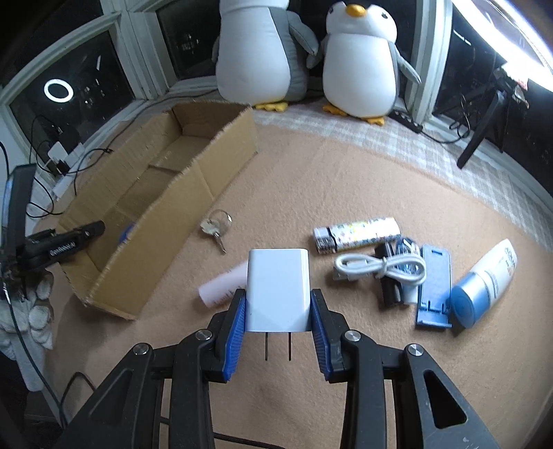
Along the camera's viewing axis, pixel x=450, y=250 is 7 inches out.
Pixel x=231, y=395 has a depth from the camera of 5 inches.
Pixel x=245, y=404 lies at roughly 5 inches from the camera.
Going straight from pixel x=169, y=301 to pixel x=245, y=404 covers 4 inches.
